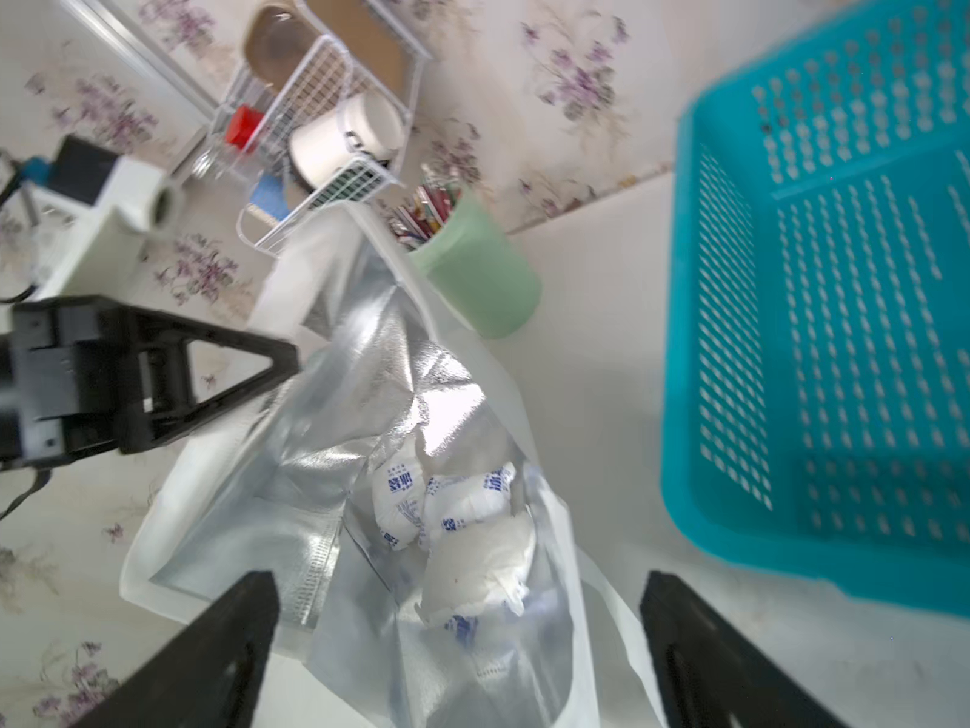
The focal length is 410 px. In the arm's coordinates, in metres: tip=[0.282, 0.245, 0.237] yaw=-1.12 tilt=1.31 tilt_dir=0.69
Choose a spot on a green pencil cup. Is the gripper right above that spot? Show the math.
Green pencil cup: pixel (473, 284)
Spot straight below the gripper: (735, 700)
Error right in the image ~ -0.101 m
Error up in the image ~ 0.347 m
Image right, in the arm's axes = (cos(yaw), sin(yaw)) = (cos(-1.12), sin(-1.12)) = (0.436, -0.900)
Image up, in the arm's axes = (-sin(yaw), cos(yaw)) = (0.900, 0.436)
Move = error right * image right + error up * image up = -0.101 * (0.436, -0.900) + 0.347 * (0.900, 0.436) = (0.268, 0.242) m
Goal = tip + move = (0.282, 0.245) + (0.268, 0.242) = (0.550, 0.487) m
Length of the move = sqrt(0.268**2 + 0.242**2) = 0.361 m
Lined up (within 0.02 m)? 0.361 >= 0.02, so no
